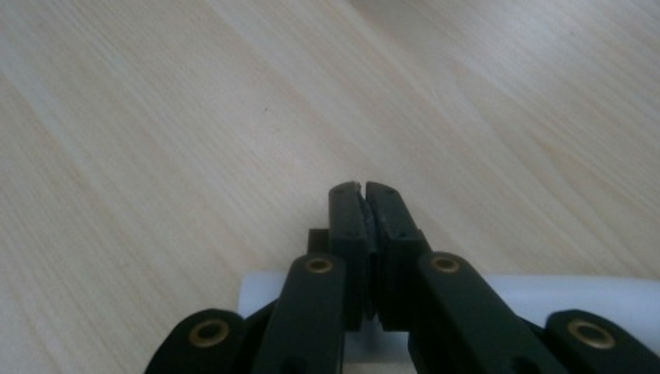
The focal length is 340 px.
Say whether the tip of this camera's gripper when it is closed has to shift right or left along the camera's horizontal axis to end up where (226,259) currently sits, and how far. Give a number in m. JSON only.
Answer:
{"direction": "left", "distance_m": 0.044}

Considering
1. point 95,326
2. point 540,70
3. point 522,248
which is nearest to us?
point 95,326

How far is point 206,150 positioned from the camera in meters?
0.129

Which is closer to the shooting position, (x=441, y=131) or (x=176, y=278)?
(x=176, y=278)

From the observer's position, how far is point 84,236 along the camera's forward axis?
0.114m

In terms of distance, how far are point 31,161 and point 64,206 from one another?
22 mm

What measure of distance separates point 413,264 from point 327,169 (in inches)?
2.60

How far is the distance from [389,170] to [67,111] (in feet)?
0.413

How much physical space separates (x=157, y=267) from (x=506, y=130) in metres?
0.150

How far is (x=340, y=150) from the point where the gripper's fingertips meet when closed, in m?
0.032

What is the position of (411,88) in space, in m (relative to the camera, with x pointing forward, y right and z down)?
(0.150, 0.037, -0.044)

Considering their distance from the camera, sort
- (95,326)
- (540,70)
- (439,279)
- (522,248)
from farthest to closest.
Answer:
(540,70), (522,248), (95,326), (439,279)

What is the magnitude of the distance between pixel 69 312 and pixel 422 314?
0.108 meters

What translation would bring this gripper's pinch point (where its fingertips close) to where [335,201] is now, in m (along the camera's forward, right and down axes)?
(-0.021, -0.007, -0.002)

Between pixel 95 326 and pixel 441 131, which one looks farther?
pixel 441 131

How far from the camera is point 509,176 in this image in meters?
0.141

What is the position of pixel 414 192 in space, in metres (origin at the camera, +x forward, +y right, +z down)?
(0.134, 0.034, 0.002)

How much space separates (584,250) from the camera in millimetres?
134

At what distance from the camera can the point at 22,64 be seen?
5.18 inches

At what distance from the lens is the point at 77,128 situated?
126 mm

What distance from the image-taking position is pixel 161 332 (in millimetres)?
107

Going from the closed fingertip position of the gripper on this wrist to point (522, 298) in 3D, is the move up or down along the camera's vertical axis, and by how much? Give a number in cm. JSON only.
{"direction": "down", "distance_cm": 2.6}

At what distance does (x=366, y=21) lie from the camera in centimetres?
16.0

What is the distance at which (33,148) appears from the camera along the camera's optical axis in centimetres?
12.1

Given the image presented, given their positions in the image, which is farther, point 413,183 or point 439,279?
point 413,183

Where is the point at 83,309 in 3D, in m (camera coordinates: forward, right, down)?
(0.107, -0.078, 0.039)

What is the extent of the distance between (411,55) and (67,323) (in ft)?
0.546
